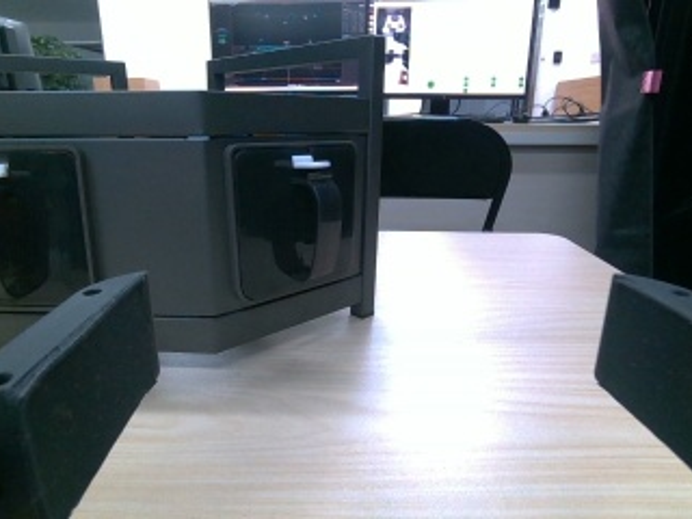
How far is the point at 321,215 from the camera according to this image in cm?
16.8

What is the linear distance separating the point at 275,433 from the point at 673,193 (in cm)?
143.5

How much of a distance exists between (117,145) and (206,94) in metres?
0.036

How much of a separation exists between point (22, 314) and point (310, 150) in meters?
0.130

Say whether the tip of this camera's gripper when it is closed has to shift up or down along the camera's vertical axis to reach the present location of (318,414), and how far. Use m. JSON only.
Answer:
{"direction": "down", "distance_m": 0.045}

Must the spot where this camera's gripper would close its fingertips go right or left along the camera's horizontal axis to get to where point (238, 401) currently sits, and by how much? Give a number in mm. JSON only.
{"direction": "left", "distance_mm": 43}

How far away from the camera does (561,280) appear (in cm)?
30.4

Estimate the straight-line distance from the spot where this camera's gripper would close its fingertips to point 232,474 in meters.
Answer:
0.066

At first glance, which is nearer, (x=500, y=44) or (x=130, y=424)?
(x=130, y=424)

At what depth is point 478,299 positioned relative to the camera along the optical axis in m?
0.268

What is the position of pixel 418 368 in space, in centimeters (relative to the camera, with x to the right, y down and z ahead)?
(2.9, 4.3, 18.8)

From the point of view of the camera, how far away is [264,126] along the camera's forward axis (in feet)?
0.559

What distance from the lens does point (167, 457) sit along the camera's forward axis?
135 mm

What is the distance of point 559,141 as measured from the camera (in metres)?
1.511

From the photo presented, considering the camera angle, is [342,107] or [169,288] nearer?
[169,288]

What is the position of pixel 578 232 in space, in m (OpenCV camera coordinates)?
(0.766, -0.089, 1.570)

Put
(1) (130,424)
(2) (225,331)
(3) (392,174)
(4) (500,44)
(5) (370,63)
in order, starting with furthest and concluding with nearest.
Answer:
(4) (500,44), (3) (392,174), (5) (370,63), (2) (225,331), (1) (130,424)

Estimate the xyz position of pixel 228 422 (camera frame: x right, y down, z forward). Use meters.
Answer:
(-0.038, 0.053, 0.152)

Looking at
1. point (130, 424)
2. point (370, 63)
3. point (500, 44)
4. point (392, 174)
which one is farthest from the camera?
point (500, 44)

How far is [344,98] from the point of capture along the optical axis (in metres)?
0.196

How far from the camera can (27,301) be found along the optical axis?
0.578 ft

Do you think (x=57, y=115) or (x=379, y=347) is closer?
(x=57, y=115)

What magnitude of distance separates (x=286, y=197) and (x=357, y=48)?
77 mm

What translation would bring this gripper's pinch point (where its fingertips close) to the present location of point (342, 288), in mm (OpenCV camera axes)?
(-7, 7, 106)

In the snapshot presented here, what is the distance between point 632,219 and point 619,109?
0.310m

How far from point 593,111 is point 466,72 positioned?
1.675ft

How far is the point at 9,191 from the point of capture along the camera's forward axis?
6.22 inches
